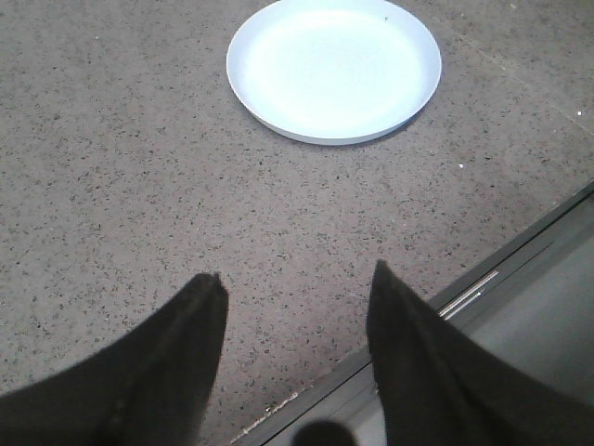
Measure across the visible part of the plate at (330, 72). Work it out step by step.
Physical span ~ 18.0 cm
Opposite edges: (227, 72), (440, 72)
Span in the image = 440 - 227 = 213 px
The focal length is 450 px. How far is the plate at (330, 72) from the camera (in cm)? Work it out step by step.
Distance from the camera = focal length * physical span / span in the image = 450 * 18.0 / 213 = 38.0 cm
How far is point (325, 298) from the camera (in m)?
0.300
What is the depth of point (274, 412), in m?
0.264
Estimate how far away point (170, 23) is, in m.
0.455
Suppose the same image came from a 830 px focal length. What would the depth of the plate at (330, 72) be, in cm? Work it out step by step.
Distance from the camera = focal length * physical span / span in the image = 830 * 18.0 / 213 = 70.1 cm
